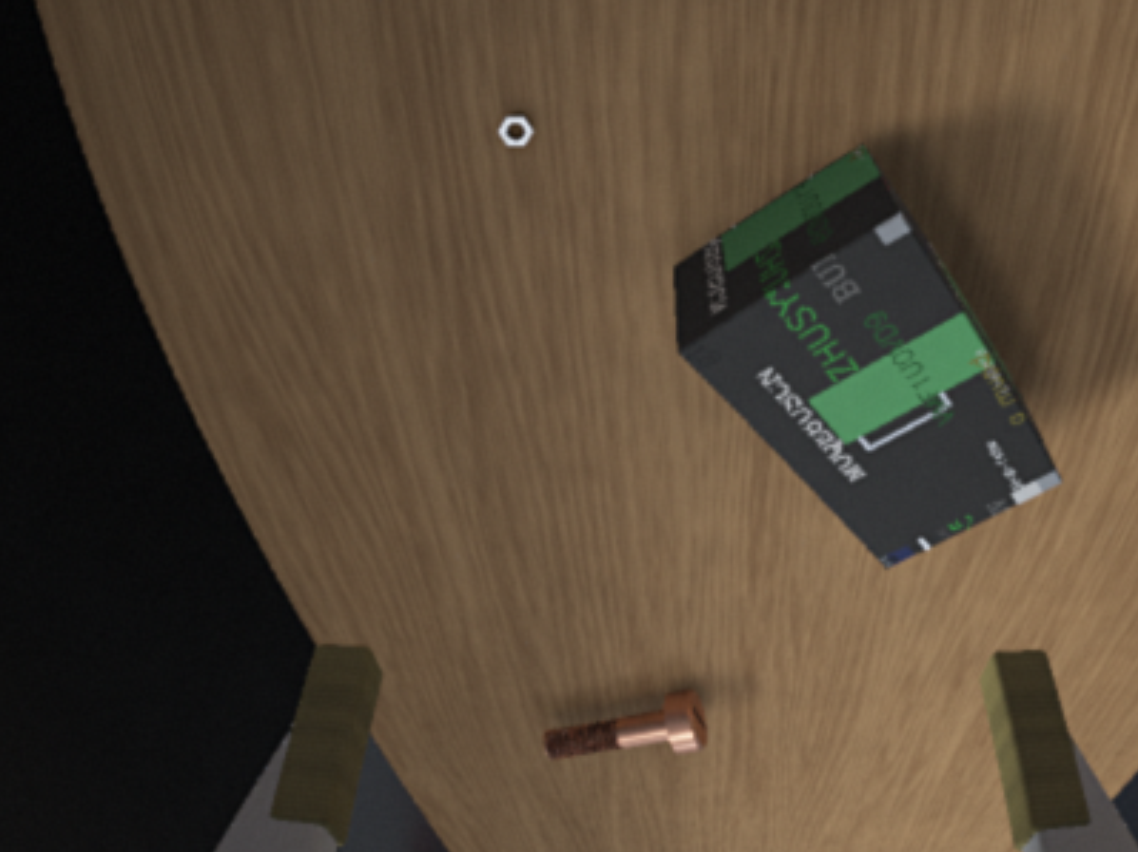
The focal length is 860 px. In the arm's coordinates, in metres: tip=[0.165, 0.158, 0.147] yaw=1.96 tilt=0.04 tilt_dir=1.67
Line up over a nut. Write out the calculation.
Nut: at (517, 138)
Where the gripper would land: (659, 112)
Gap right in the image ≈ -0.047 m
Gap up in the image ≈ -0.006 m
Image right, in the arm's axes = (cos(yaw), sin(yaw)) = (cos(1.96), sin(1.96)) = (-0.379, 0.925)
Image up, in the arm's axes = (-sin(yaw), cos(yaw)) = (-0.925, -0.379)
Move = gap right * image right + gap up * image up = -0.047 * (-0.379, 0.925) + (-0.006) * (-0.925, -0.379) = (0.023, -0.041) m
New position = tip + move = (0.165, 0.158) + (0.023, -0.041) = (0.188, 0.117) m
Distance to move = sqrt(0.023^2 + (-0.041)^2) = 0.047 m
Lined up already (within 0.02 m)? 0.047 >= 0.02, so no
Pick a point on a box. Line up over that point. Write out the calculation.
Box: at (859, 363)
Where the gripper would land: (659, 112)
Gap right in the image ≈ 0.064 m
Gap up in the image ≈ -0.064 m
Image right, in the arm's axes = (cos(yaw), sin(yaw)) = (cos(1.96), sin(1.96)) = (-0.379, 0.925)
Image up, in the arm's axes = (-sin(yaw), cos(yaw)) = (-0.925, -0.379)
Move = gap right * image right + gap up * image up = 0.064 * (-0.379, 0.925) + (-0.064) * (-0.925, -0.379) = (0.035, 0.083) m
New position = tip + move = (0.165, 0.158) + (0.035, 0.083) = (0.200, 0.241) m
Distance to move = sqrt(0.035^2 + 0.083^2) = 0.090 m
Lined up already (within 0.02 m)? 0.090 >= 0.02, so no
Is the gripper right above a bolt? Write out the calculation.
Bolt: at (637, 730)
Where the gripper would land: (659, 112)
Gap right in the image ≈ -0.018 m
Gap up in the image ≈ -0.353 m
Image right, in the arm's axes = (cos(yaw), sin(yaw)) = (cos(1.96), sin(1.96)) = (-0.379, 0.925)
Image up, in the arm's axes = (-sin(yaw), cos(yaw)) = (-0.925, -0.379)
Move = gap right * image right + gap up * image up = -0.018 * (-0.379, 0.925) + (-0.353) * (-0.925, -0.379) = (0.333, 0.117) m
New position = tip + move = (0.165, 0.158) + (0.333, 0.117) = (0.498, 0.275) m
Distance to move = sqrt(0.333^2 + 0.117^2) = 0.353 m
Lined up (within 0.02 m)? 0.353 >= 0.02, so no
